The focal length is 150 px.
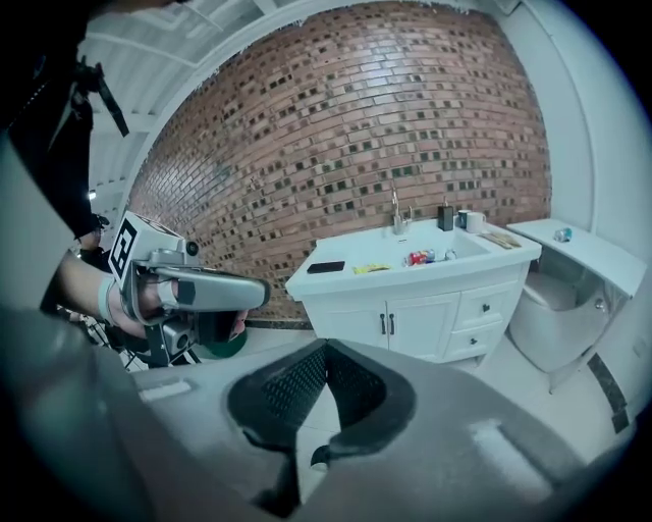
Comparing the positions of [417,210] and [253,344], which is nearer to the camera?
[417,210]

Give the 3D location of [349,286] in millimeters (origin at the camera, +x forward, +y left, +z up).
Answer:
(504, -74, -84)

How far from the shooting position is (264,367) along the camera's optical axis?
0.211ft

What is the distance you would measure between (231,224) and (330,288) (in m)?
1.04

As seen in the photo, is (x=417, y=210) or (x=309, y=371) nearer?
(x=309, y=371)

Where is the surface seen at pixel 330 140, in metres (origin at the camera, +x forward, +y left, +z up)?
(0.734, -0.017, 0.678)

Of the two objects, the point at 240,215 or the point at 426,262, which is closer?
the point at 426,262

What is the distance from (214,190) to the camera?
1.00 m

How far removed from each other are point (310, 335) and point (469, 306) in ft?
3.98

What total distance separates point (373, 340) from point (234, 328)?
26.01 inches

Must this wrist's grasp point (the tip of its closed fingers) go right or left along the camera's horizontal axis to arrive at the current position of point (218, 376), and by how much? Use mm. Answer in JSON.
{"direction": "left", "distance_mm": 39}

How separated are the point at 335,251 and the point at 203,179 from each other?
48.98 inches

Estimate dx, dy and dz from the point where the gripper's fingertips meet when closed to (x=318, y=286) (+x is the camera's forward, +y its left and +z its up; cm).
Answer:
(42.6, 2.5, -3.6)

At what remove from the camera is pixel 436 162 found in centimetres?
66.2

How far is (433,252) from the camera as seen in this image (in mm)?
688

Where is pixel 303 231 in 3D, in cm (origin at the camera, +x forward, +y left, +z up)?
(100.8, 16.2, 19.6)

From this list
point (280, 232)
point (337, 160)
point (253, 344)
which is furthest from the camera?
point (253, 344)

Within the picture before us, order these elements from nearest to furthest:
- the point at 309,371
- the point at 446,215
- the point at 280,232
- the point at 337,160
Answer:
the point at 309,371 < the point at 446,215 < the point at 337,160 < the point at 280,232

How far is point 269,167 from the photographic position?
865 millimetres

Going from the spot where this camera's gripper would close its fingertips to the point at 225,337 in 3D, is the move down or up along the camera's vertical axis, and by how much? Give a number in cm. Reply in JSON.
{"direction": "down", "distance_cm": 3.4}

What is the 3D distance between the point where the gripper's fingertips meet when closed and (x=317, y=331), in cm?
66.5

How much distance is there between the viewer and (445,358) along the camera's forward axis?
24.48 inches

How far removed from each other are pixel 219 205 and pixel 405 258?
137.9 cm

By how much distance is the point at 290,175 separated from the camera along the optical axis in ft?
2.84

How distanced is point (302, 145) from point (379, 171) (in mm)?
473

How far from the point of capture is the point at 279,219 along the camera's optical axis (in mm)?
1004

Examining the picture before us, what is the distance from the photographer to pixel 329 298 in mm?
597
